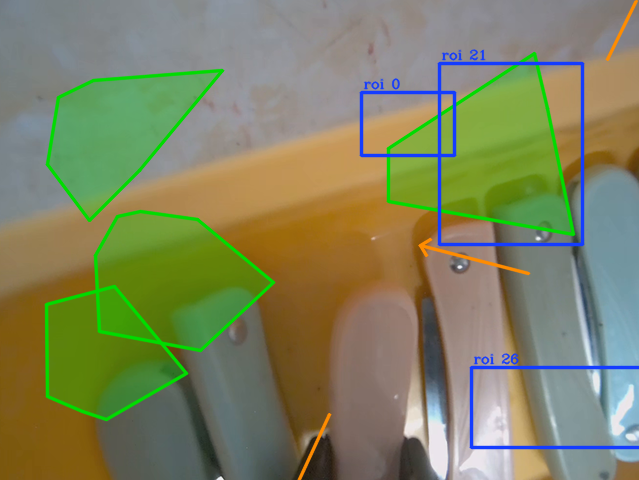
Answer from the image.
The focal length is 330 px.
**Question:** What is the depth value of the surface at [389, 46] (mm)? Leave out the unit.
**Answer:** 89

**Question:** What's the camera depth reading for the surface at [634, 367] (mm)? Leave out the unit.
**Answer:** 94

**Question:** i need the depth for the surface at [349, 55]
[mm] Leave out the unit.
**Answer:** 89

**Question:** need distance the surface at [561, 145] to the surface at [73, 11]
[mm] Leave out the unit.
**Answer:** 134

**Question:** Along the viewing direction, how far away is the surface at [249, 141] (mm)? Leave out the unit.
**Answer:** 91

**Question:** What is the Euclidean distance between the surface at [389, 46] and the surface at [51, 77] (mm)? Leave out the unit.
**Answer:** 85

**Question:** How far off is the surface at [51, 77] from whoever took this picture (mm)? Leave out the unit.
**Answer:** 87

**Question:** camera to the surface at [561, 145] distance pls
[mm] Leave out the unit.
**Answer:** 93

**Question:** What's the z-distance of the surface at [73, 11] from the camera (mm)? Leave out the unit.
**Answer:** 86

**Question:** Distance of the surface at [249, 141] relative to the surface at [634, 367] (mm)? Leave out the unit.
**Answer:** 135

